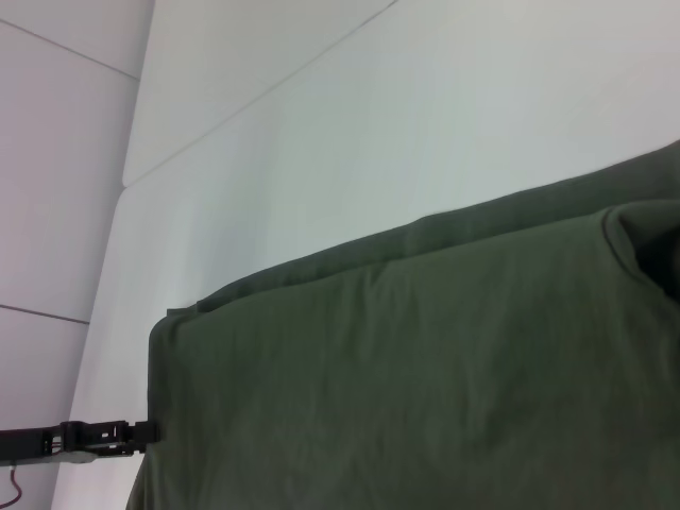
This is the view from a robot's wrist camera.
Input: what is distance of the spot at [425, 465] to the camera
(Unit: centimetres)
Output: 35 cm
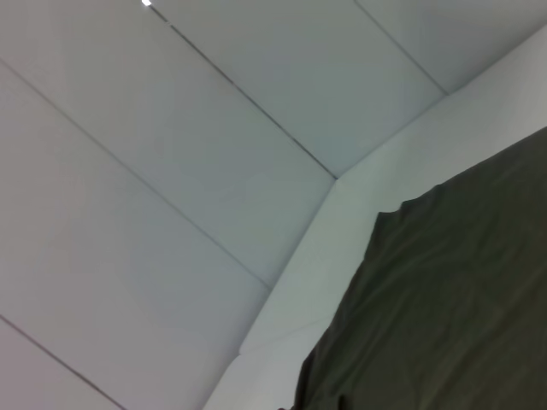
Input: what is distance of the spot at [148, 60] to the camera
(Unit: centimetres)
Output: 124 cm
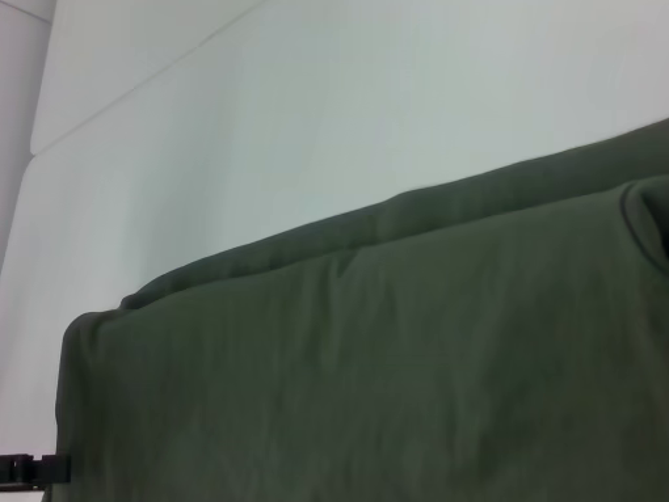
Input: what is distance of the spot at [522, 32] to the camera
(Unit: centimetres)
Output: 37 cm
